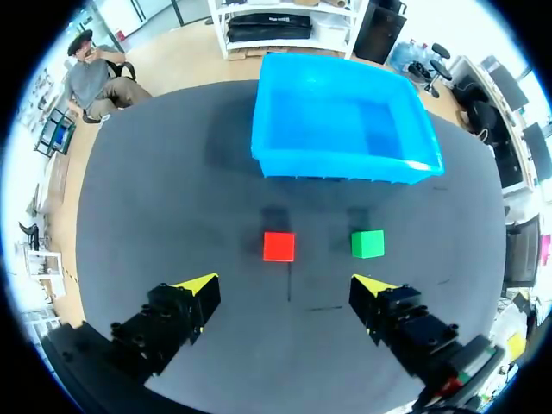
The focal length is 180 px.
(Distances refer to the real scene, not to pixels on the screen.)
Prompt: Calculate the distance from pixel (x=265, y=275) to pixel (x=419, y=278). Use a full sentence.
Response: A string stretched from pixel (x=265, y=275) to pixel (x=419, y=278) would measure 0.225 meters.

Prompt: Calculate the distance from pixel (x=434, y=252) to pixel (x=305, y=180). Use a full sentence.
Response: A string stretched from pixel (x=434, y=252) to pixel (x=305, y=180) would measure 0.234 meters.

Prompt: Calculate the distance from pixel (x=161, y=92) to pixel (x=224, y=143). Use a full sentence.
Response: A string stretched from pixel (x=161, y=92) to pixel (x=224, y=143) would measure 1.711 meters.

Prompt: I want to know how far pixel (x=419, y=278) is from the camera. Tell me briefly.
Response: In camera coordinates, pixel (x=419, y=278) has a depth of 0.202 meters.

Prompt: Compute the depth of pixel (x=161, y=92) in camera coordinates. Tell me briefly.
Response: By my estimate, pixel (x=161, y=92) is 1.124 meters from the camera.

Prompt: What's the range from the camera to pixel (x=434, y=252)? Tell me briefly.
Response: The scene depth at pixel (x=434, y=252) is 0.208 meters.

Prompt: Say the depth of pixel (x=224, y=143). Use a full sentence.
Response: Relative to the camera, pixel (x=224, y=143) sits at a depth of 0.228 meters.

